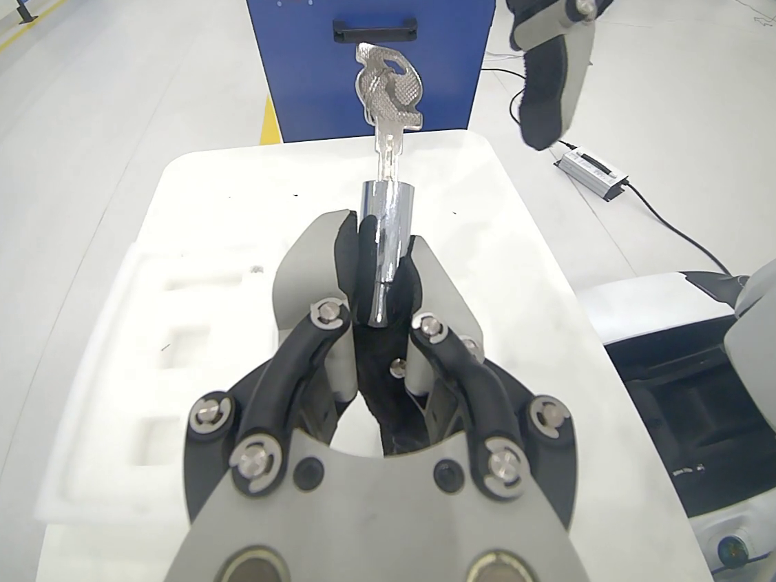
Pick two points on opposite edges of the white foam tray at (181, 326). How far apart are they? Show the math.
Real size ≈ 28.4 cm
Opposite edges: (107, 522), (222, 250)
Size in pixels = √((222 - 107)² + (522 - 250)²) = 295 px
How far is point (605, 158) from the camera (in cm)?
158.9
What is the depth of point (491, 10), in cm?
54.2
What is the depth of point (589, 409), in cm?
34.0
